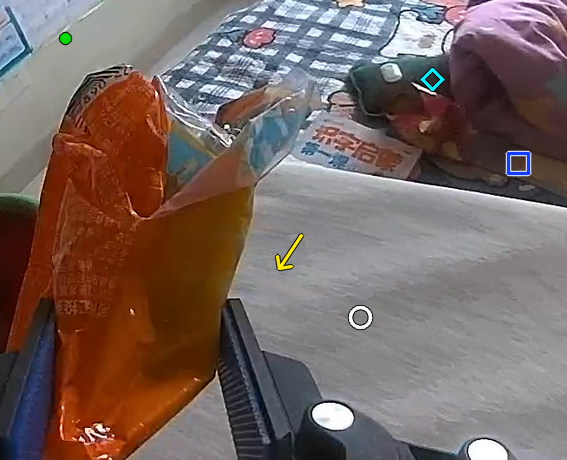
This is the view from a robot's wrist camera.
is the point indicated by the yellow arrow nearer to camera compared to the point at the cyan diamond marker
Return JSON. {"estimate": true}
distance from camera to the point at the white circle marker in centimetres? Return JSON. {"estimate_cm": 31.9}
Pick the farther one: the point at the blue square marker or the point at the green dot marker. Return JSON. {"estimate": "point at the green dot marker"}
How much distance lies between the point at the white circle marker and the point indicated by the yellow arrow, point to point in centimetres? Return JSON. {"estimate_cm": 6.6}
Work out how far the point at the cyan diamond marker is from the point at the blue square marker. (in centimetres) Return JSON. {"estimate_cm": 22.8}
